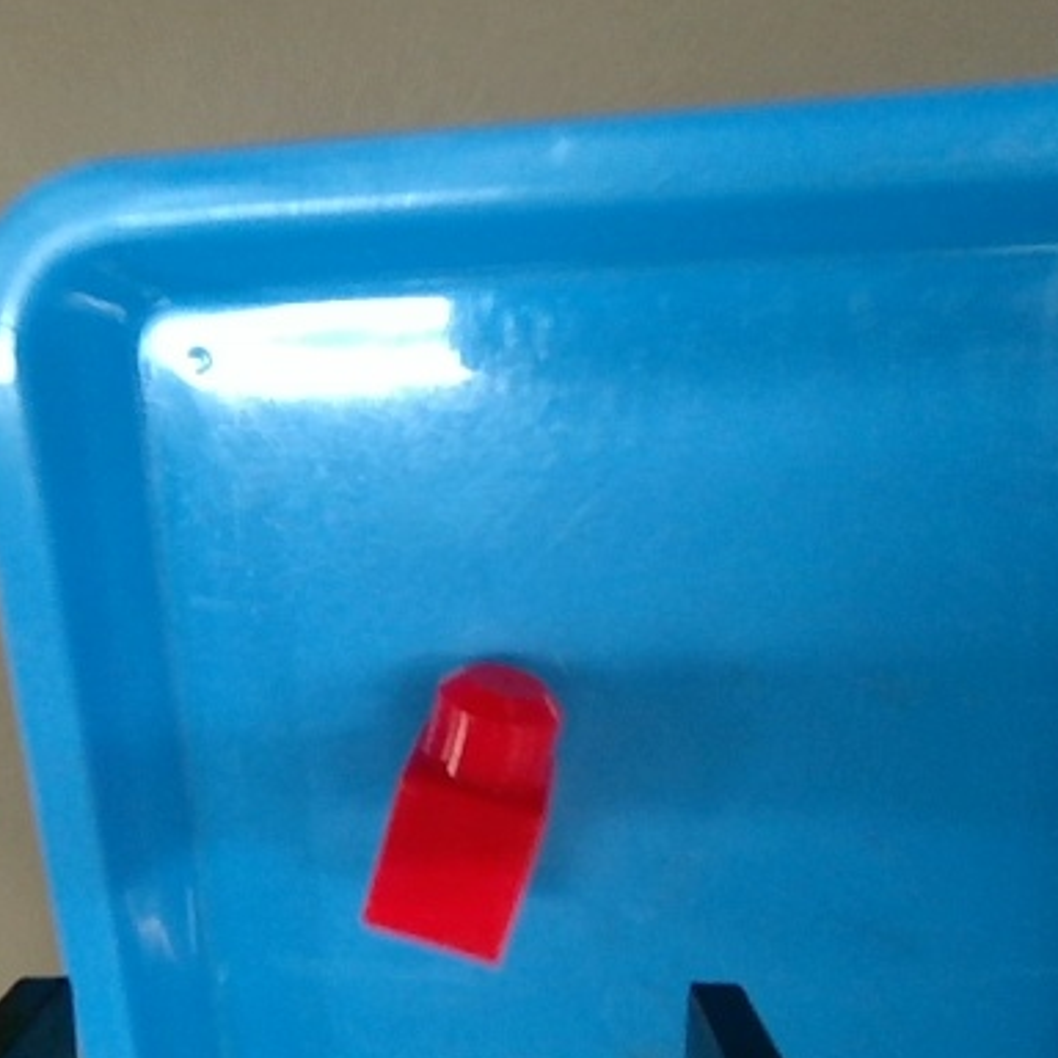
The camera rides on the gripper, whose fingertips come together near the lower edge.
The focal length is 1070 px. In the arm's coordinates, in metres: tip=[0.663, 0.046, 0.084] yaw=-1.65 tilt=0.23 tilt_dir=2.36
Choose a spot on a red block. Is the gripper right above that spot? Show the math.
Red block: at (467, 814)
Where the gripper would land: (436, 881)
Gap right in the image ≈ 0.007 m
Gap up in the image ≈ 0.015 m
Image right, in the arm's axes = (cos(yaw), sin(yaw)) = (cos(-1.65), sin(-1.65)) = (-0.079, -0.997)
Image up, in the arm's axes = (-sin(yaw), cos(yaw)) = (0.997, -0.079)
Move = gap right × image right + gap up × image up = 0.007 × (-0.079, -0.997) + 0.015 × (0.997, -0.079) = (0.014, -0.008) m
Target = tip + move = (0.663, 0.046) + (0.014, -0.008) = (0.677, 0.038) m
Distance to move = √(0.014² + (-0.008)²) = 0.016 m
Lined up (within 0.02 m)? 0.016 < 0.02, so yes
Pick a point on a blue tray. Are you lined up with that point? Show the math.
Blue tray: at (67, 665)
Where the gripper would land: (436, 881)
Gap right in the image ≈ -0.078 m
Gap up in the image ≈ 0.043 m
Image right, in the arm's axes = (cos(yaw), sin(yaw)) = (cos(-1.65), sin(-1.65)) = (-0.079, -0.997)
Image up, in the arm's axes = (-sin(yaw), cos(yaw)) = (0.997, -0.079)
Move = gap right × image right + gap up × image up = -0.078 × (-0.079, -0.997) + 0.043 × (0.997, -0.079) = (0.049, 0.074) m
Target = tip + move = (0.663, 0.046) + (0.049, 0.074) = (0.712, 0.120) m
Distance to move = √(0.049² + 0.074²) = 0.089 m
Lined up (within 0.02 m)? 0.089 ≥ 0.02, so no
